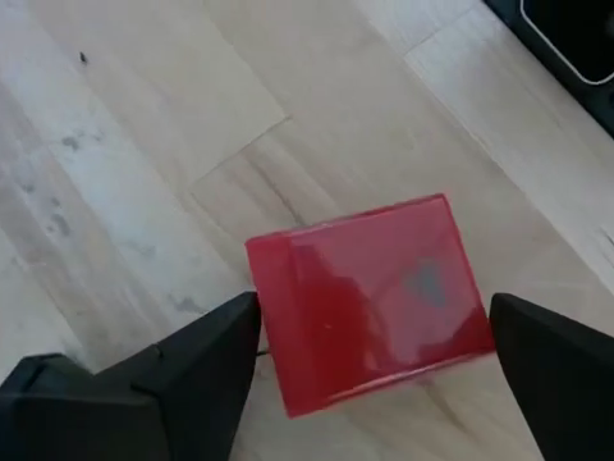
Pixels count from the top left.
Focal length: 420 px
From the point at (416, 117) to the red block at (363, 301) it is eight centimetres.
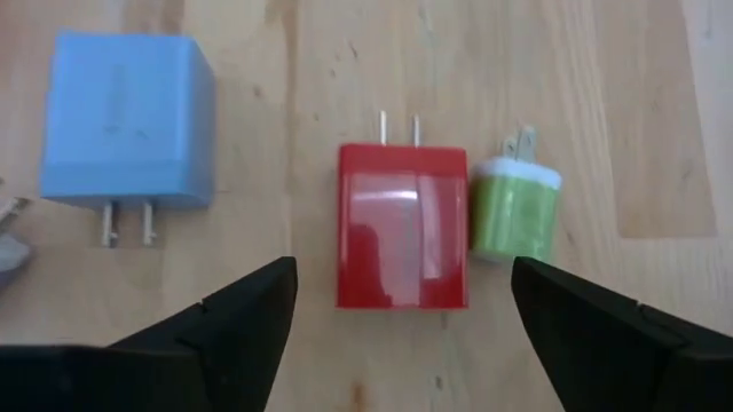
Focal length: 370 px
From the light blue plug at (127, 119) to the point at (509, 326) it is fifteen centimetres.
